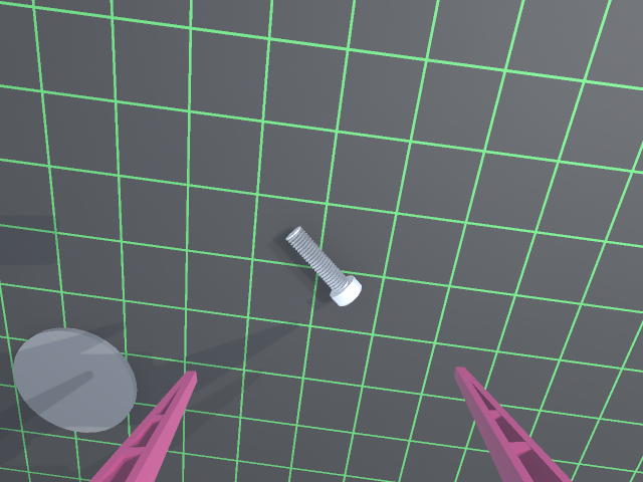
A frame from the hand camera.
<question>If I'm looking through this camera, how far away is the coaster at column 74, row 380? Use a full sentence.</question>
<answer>The estimated depth of the coaster at column 74, row 380 from the camera is 0.262 m.</answer>
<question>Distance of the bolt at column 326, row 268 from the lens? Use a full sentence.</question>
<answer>The range from the camera to the bolt at column 326, row 268 is 0.218 m.</answer>
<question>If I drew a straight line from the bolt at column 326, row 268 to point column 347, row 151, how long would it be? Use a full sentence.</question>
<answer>Going straight from the bolt at column 326, row 268 to point column 347, row 151 covers 0.069 m.</answer>
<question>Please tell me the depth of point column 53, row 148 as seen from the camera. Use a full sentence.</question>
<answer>Seen from the camera, point column 53, row 148 lies at a depth of 0.217 m.</answer>
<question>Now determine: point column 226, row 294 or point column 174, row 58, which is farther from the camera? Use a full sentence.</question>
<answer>Between point column 226, row 294 and point column 174, row 58, the greater distance from the camera belongs to point column 226, row 294.</answer>
